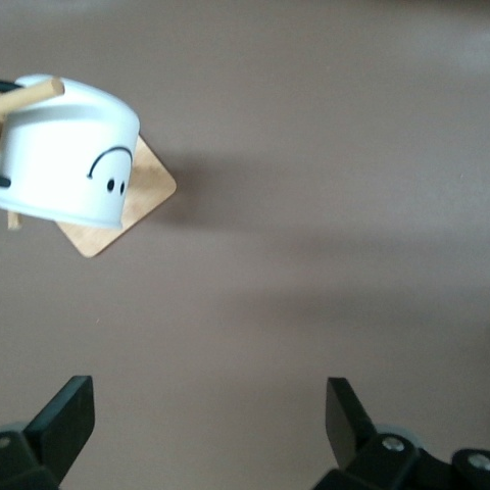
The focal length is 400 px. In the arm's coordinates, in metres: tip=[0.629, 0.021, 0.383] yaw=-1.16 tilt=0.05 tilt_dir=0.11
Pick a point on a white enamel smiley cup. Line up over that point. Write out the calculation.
White enamel smiley cup: at (66, 147)
Spot straight below the gripper: (224, 283)
Gap right in the picture ≈ -0.092 m
Gap up in the picture ≈ 0.124 m
Picture right, in the arm's axes = (cos(yaw), sin(yaw)) = (cos(-1.16), sin(-1.16)) = (0.399, -0.917)
Picture up, in the arm's axes = (-sin(yaw), cos(yaw)) = (0.917, 0.399)
Move = gap right · picture right + gap up · picture up = -0.092 · (0.399, -0.917) + 0.124 · (0.917, 0.399) = (0.077, 0.134) m
New position = tip + move = (0.629, 0.021) + (0.077, 0.134) = (0.706, 0.155) m
Length of the move = √(0.077² + 0.134²) = 0.155 m
Lined up before moving (within 0.02 m)? 0.155 ≥ 0.02, so no
